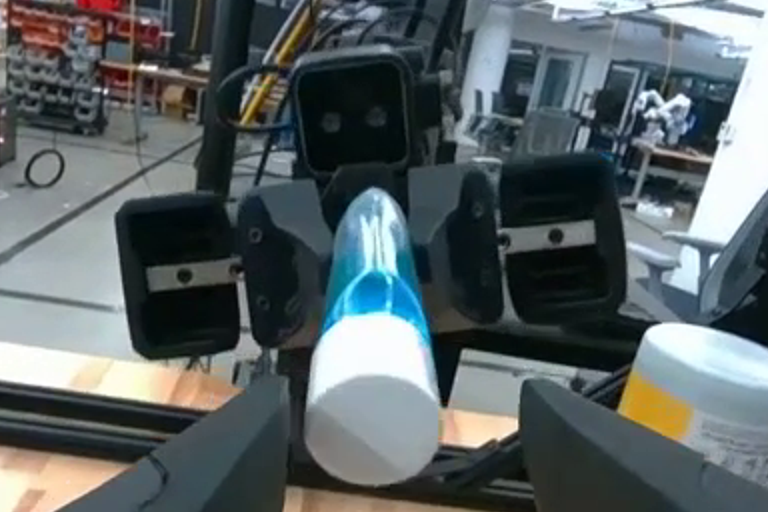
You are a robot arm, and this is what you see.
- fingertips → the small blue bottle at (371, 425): 0.8 centimeters.
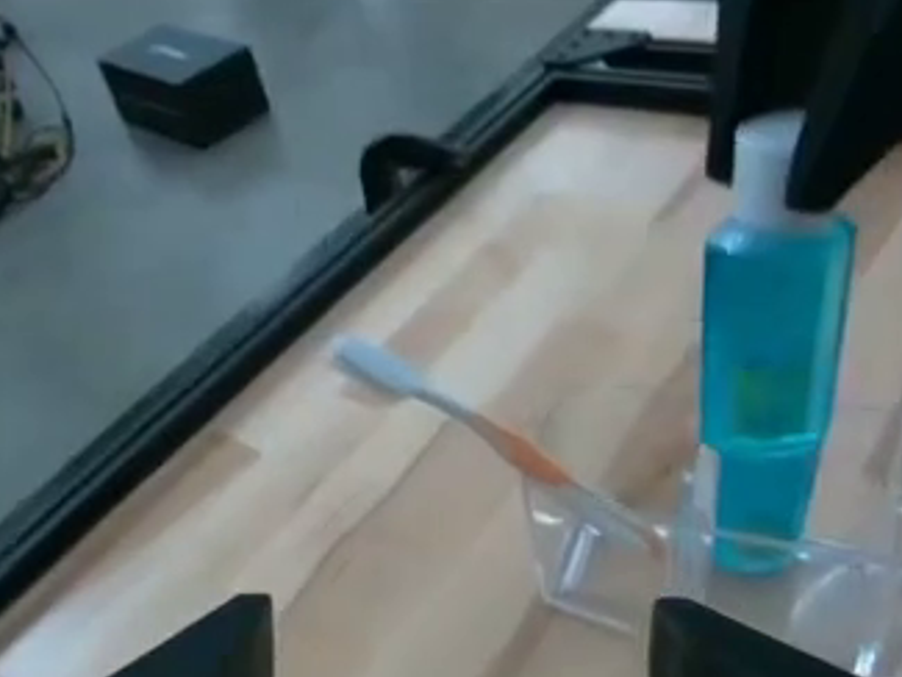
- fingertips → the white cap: 15.7 centimeters.
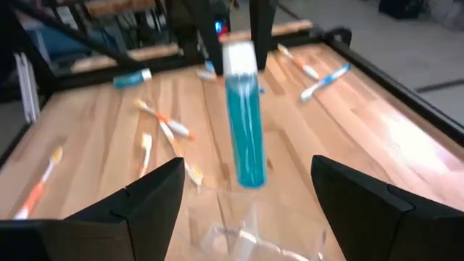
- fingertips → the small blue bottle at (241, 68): 6.3 centimeters.
